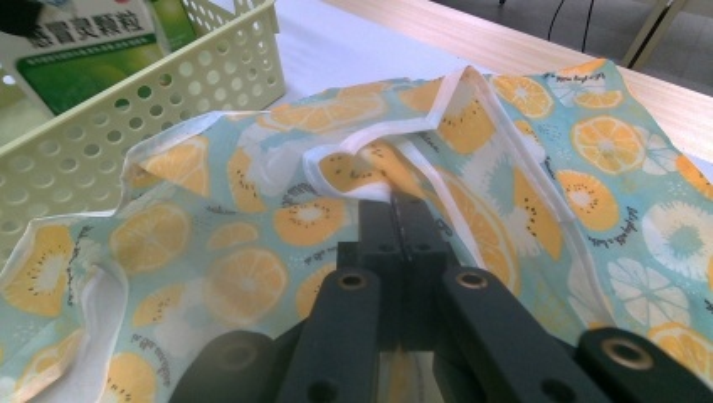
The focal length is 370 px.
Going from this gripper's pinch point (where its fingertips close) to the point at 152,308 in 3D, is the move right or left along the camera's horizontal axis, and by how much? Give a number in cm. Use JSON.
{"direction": "left", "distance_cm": 12.1}

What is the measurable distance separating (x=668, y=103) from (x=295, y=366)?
38.1cm

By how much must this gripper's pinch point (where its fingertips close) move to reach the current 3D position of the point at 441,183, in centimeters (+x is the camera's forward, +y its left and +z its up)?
(6.3, -3.2, 1.7)

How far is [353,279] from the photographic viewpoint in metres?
0.073

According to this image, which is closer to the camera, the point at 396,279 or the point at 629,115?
the point at 396,279

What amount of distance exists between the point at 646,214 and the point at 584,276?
6.5 centimetres

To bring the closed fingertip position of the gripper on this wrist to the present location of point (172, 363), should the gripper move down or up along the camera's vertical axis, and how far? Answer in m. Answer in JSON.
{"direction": "down", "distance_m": 0.074}

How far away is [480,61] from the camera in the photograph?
1.140 ft

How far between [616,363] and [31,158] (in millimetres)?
258

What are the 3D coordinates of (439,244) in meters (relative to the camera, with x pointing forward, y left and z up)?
(0.084, -0.019, -0.010)

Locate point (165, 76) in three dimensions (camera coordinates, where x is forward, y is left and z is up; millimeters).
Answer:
(225, 117, 78)

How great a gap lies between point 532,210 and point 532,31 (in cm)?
145.9

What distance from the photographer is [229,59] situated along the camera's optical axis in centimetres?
24.9

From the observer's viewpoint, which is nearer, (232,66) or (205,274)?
(205,274)

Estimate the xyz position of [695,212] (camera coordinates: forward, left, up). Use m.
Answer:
(0.207, -0.195, -0.006)

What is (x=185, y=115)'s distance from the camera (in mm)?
251

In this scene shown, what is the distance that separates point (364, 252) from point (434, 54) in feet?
0.981

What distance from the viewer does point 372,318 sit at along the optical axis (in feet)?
0.200

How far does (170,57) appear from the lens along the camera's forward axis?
0.219 metres

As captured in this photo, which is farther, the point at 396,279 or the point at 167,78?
the point at 167,78

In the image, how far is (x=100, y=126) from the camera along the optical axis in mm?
210

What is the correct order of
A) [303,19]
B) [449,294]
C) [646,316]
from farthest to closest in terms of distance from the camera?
1. [303,19]
2. [646,316]
3. [449,294]

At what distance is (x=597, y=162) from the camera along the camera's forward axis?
0.761ft

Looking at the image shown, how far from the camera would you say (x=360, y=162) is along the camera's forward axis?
160 millimetres

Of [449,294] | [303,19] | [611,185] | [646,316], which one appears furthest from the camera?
[303,19]

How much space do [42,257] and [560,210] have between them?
28.1 centimetres

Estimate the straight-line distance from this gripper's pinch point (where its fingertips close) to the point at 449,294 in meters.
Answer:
0.046
